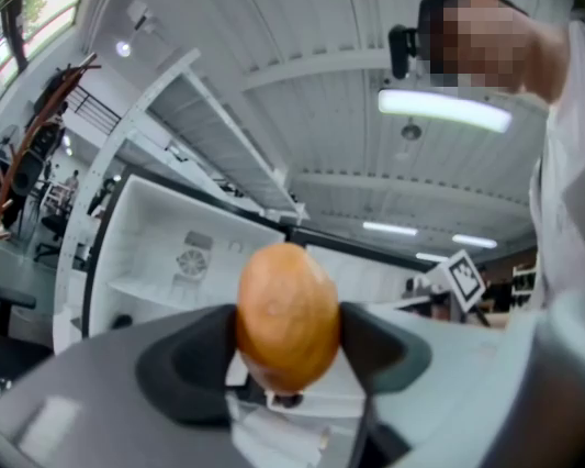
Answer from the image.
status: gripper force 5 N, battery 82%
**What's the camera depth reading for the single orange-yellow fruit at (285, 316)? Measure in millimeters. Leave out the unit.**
73

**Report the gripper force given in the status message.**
5 N

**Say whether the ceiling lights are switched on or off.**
The ceiling lights are switched on.

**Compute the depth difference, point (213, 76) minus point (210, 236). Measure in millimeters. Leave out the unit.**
600

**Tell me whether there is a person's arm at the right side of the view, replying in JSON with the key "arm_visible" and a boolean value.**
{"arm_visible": true}

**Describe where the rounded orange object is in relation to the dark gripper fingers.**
The rounded orange object is between the two dark gripper fingers.

